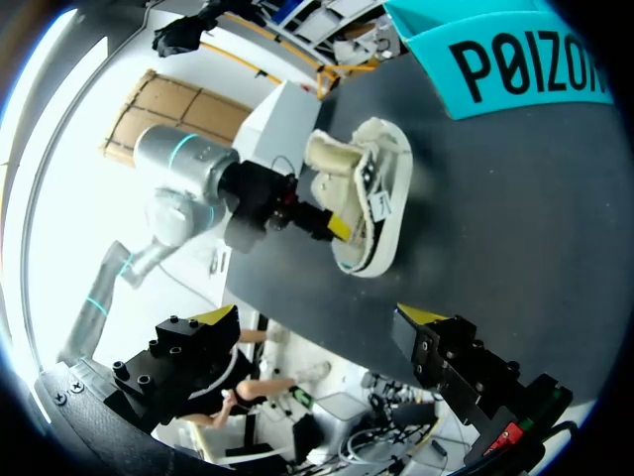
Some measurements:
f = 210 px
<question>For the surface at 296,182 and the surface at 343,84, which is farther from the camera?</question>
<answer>the surface at 343,84</answer>
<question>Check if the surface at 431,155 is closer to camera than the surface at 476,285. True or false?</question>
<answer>false</answer>
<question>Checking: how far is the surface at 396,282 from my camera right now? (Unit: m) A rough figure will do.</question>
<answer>0.26 meters</answer>
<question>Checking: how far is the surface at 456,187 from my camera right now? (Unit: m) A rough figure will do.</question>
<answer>0.23 meters</answer>
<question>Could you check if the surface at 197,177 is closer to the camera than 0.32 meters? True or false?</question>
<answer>true</answer>
